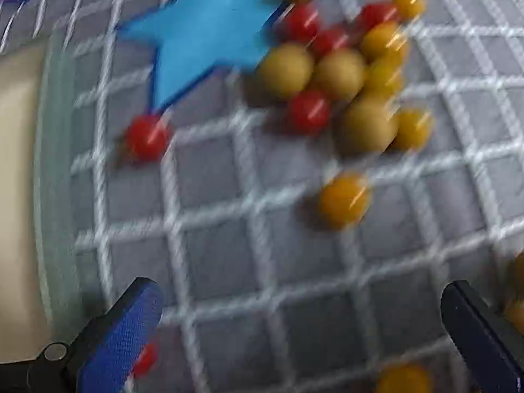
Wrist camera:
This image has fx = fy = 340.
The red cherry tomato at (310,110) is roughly 22 millimeters across.
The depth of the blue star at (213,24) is 177 millimeters.
